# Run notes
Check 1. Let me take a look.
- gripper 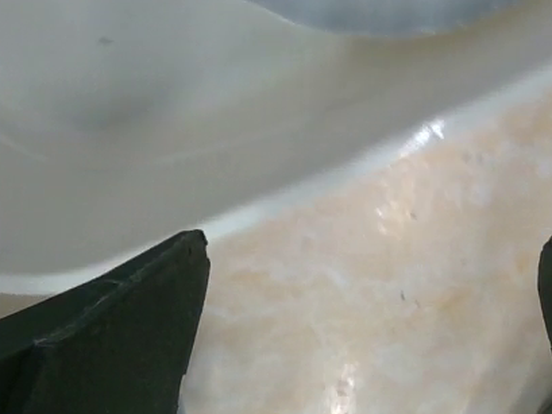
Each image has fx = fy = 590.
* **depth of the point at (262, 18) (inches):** 9.8
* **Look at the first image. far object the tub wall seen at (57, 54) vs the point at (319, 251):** point at (319, 251)
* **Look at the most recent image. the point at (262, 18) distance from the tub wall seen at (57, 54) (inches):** 3.4
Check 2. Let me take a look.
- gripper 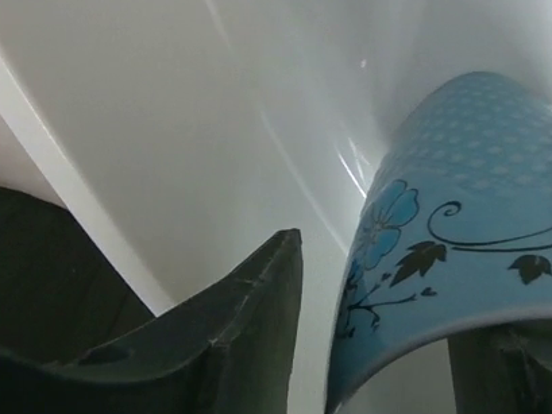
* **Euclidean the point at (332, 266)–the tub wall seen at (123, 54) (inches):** 4.0
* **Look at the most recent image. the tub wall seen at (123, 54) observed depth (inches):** 5.2
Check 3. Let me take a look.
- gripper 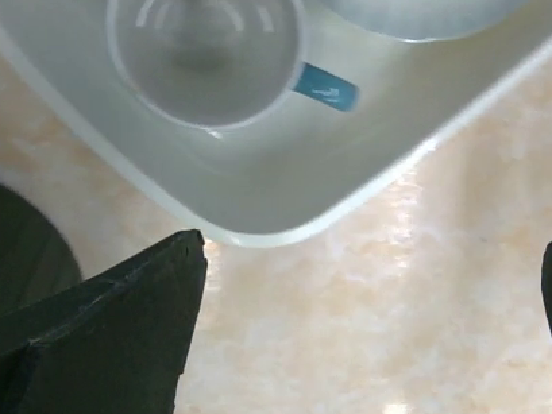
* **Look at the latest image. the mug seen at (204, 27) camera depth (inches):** 13.5
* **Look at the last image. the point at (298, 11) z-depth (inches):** 9.7
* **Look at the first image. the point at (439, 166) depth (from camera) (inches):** 11.3
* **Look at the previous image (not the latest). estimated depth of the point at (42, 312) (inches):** 8.1
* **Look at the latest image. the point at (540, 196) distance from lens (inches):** 16.5
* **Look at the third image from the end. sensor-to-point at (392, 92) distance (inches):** 8.5
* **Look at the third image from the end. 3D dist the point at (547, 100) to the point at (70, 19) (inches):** 8.7
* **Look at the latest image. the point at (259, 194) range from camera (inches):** 13.7
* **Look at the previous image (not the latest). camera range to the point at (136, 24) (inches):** 5.4
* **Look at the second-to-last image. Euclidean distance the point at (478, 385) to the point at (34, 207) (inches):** 7.2
